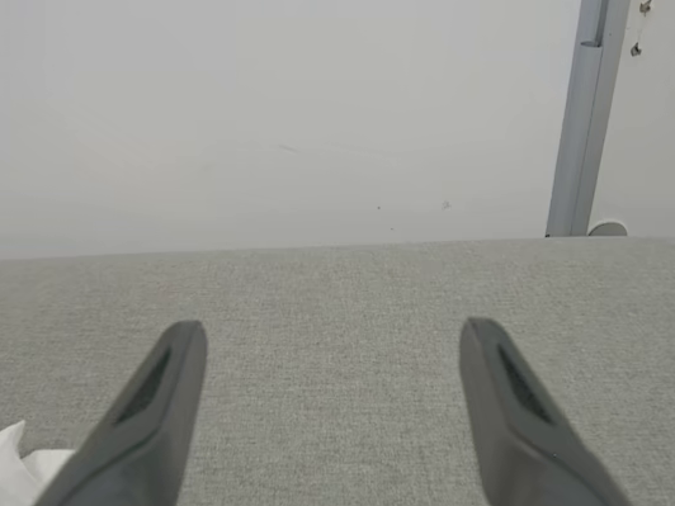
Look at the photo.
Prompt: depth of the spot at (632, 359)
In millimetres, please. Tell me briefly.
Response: Around 322mm.

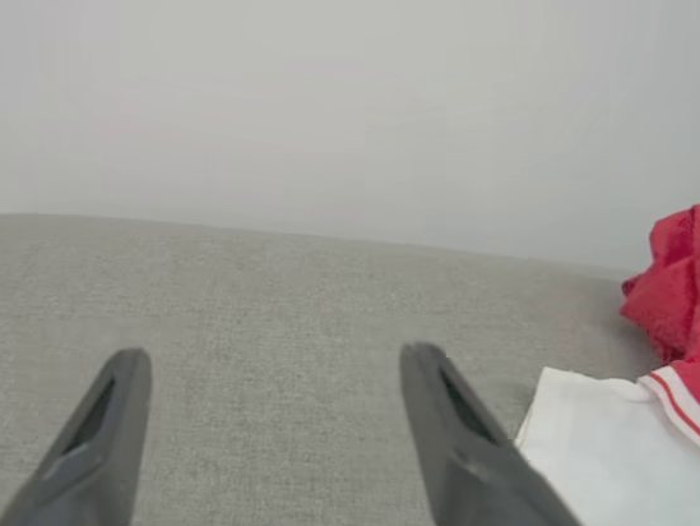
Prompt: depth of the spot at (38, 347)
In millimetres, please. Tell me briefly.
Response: Around 311mm.

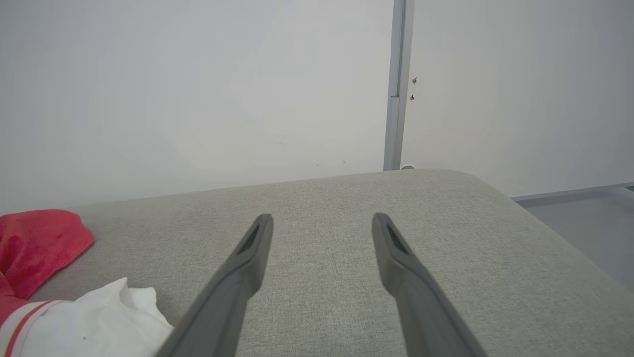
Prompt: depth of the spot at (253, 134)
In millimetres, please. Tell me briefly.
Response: Around 552mm.

